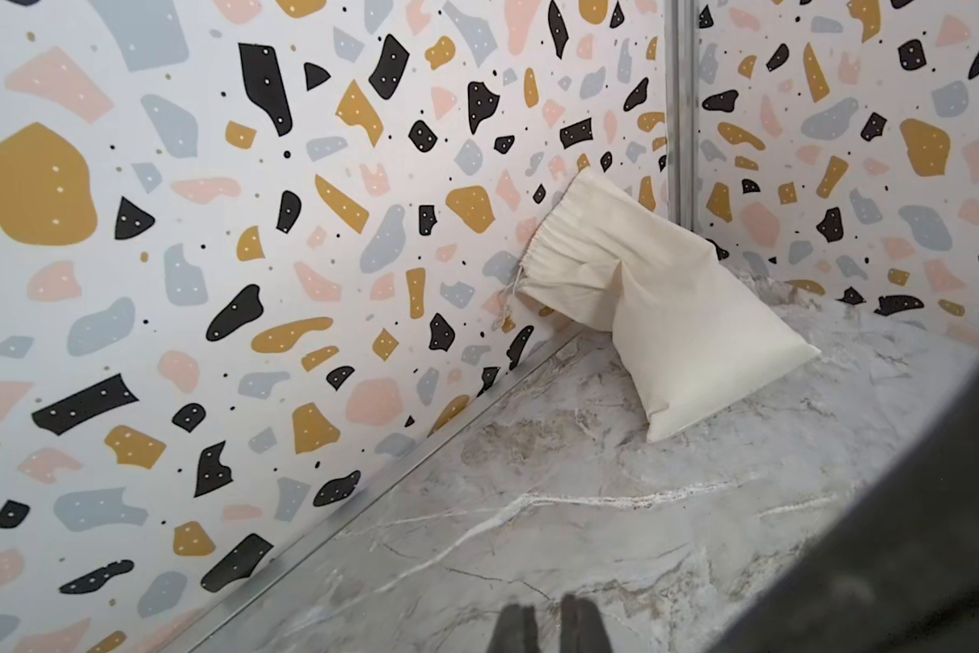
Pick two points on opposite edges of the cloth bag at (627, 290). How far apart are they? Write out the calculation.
Physical size ≈ 27.0 cm
Edges: (550, 214), (738, 400)
Size in pixels = sqrt((738 - 550)^2 + (400 - 214)^2) = 264 px
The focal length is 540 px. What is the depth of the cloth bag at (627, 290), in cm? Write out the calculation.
Depth = focal length * physical size / size in pixels = 540 * 27.0 / 264 = 55.2 cm
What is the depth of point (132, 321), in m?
0.37
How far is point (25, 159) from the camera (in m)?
0.31
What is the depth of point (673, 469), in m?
0.49
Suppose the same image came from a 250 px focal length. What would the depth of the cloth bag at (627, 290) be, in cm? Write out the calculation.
Depth = focal length * physical size / size in pixels = 250 * 27.0 / 264 = 25.6 cm
